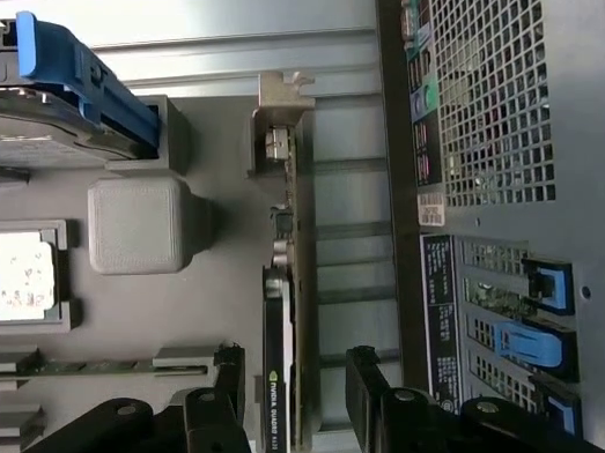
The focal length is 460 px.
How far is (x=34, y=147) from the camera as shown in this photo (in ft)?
0.59

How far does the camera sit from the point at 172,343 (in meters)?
0.27

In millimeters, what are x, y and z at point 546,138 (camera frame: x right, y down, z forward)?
(76, -28, 145)

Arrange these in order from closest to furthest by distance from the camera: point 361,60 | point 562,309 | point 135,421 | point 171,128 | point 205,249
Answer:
point 135,421 → point 562,309 → point 171,128 → point 205,249 → point 361,60

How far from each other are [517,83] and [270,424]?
0.557 feet

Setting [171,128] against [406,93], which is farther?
[406,93]

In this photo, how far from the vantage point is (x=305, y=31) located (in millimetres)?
277

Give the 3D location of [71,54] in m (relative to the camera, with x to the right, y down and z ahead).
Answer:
(-0.064, -0.048, 0.122)

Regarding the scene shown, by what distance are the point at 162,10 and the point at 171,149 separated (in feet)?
0.33

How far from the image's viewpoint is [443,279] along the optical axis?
269 millimetres

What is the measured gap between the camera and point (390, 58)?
26.4 cm

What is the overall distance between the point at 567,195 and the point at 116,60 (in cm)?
25.3

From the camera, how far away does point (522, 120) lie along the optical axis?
6.18 inches

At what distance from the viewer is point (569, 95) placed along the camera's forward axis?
13.2 centimetres

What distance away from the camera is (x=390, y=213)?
0.886 ft

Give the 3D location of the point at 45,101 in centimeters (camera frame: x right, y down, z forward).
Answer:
(-7.6, -3.7, 12.9)

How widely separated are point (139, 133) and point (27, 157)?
5.5 centimetres

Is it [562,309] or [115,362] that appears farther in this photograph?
[115,362]

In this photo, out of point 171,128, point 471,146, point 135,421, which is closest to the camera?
point 135,421

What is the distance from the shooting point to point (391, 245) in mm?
284

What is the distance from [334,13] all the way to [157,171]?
146 mm

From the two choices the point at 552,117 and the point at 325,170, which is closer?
the point at 552,117

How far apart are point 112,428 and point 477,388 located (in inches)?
8.50
